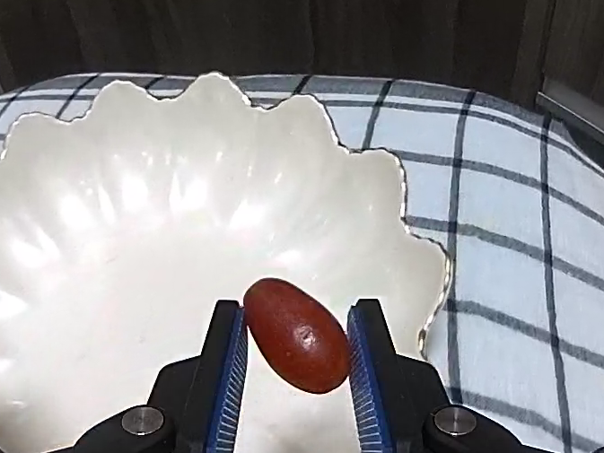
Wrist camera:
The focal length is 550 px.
Prompt: open gripper how much for the dark red oval fruit seen at column 300, row 340? Reply in plain English.
Response: I'd put it at 17 mm.

Prompt: Please estimate how far the dark red oval fruit seen at column 300, row 340 lies from the white scalloped bowl seen at column 71, row 267. Reply in plain English.
Response: My estimate is 241 mm.

Prompt: Of the dark red oval fruit seen at column 300, row 340 and the blue-checked cloth, which has the smaller depth? Reply in plain English.
Response: The dark red oval fruit sits closer.

